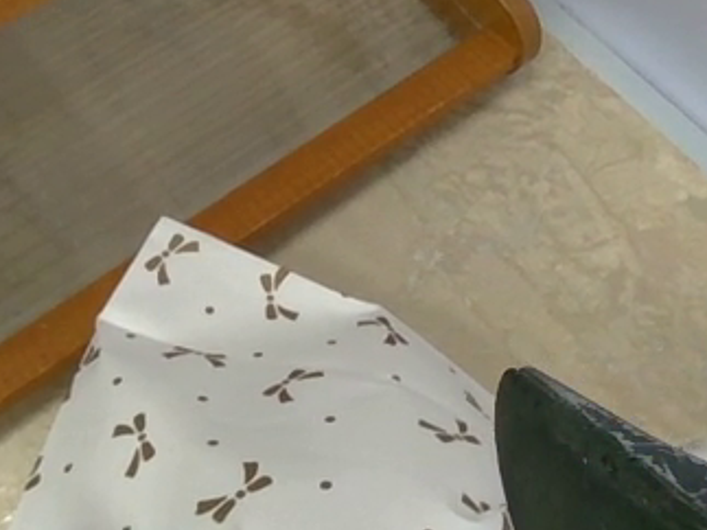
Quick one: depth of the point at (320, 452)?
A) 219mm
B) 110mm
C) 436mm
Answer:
A
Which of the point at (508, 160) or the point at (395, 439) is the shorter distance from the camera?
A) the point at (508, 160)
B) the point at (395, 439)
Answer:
B
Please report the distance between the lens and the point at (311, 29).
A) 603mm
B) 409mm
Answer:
B
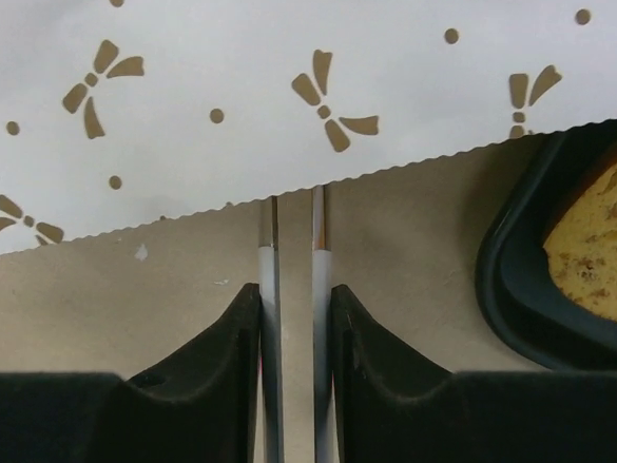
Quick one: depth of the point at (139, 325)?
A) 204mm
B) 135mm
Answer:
A
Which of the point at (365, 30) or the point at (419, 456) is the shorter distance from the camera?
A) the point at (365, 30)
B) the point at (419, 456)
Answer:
B
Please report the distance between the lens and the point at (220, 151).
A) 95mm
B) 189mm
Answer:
A
